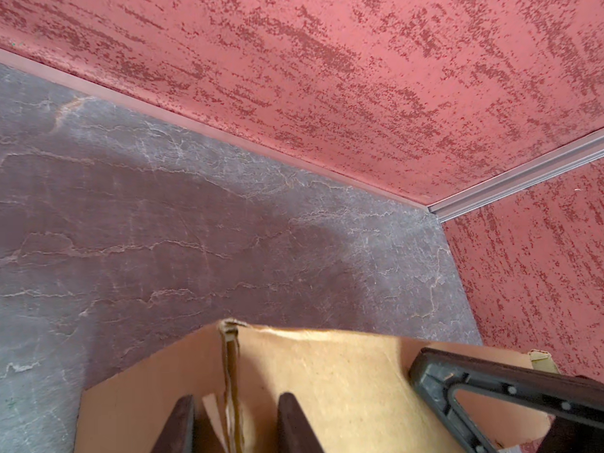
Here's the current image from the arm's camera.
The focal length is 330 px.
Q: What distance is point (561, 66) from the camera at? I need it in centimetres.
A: 43.9 cm
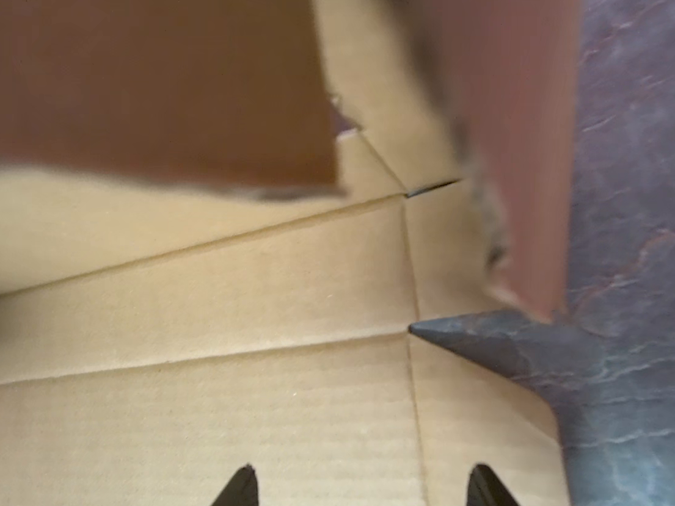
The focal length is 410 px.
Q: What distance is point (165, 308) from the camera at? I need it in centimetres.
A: 20.7 cm
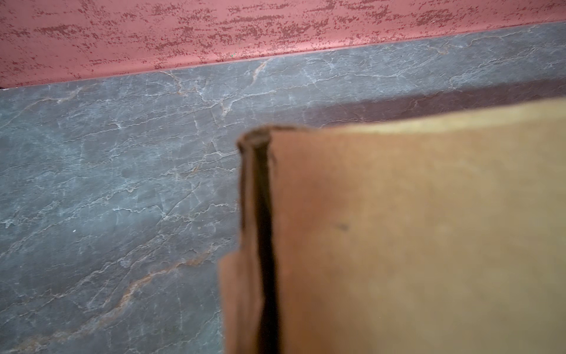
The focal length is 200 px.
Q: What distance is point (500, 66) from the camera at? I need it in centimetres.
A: 25.2 cm
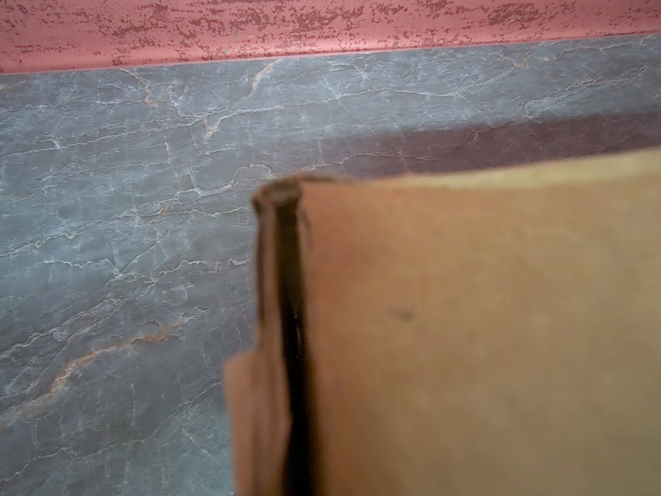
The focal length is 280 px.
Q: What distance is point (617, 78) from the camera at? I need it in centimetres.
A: 28.5 cm
